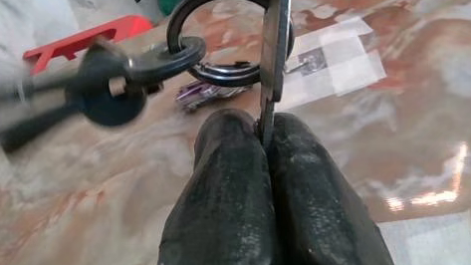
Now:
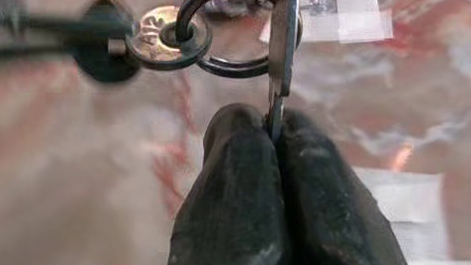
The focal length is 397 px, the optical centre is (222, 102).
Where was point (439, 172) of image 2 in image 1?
[467, 208]
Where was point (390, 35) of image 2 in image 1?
[383, 74]
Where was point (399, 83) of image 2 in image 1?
[403, 122]
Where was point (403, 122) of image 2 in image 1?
[417, 163]
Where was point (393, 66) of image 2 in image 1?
[393, 106]
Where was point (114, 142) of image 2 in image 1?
[149, 254]
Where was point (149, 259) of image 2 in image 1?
out of view
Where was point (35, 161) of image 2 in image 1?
out of view
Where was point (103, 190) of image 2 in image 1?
out of view
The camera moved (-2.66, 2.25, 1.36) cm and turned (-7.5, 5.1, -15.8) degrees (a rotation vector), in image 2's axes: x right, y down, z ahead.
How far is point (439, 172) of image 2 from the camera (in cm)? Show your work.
In image 1: (467, 208)
Lens distortion: small
Without the rotation = (467, 208) rotated by (7.5, -5.1, 15.8) degrees = (386, 204)
Disparity in x = 386 − 439 = -53 px
Pixels from centre = 386 − 222 = 164 px
Depth = (focal length × move right − pixels from centre × move ahead) ÷ disparity = (397 × (-2.66) − 164 × 1.36) ÷ (-53) = (-1056.02 − 223.04) ÷ (-53) = -1279.06 ÷ (-53) = 24.1 cm
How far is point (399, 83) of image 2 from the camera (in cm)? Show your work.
In image 1: (403, 122)
Lens distortion: small
Without the rotation = (403, 122) rotated by (7.5, -5.1, 15.8) degrees = (357, 113)
Disparity in x = 357 − 399 = -42 px
Pixels from centre = 357 − 222 = 135 px
Depth = (focal length × move right − pixels from centre × move ahead) ÷ disparity = (397 × (-2.66) − 135 × 1.36) ÷ (-42) = (-1056.02 − 183.6) ÷ (-42) = -1239.62 ÷ (-42) = 29.5 cm
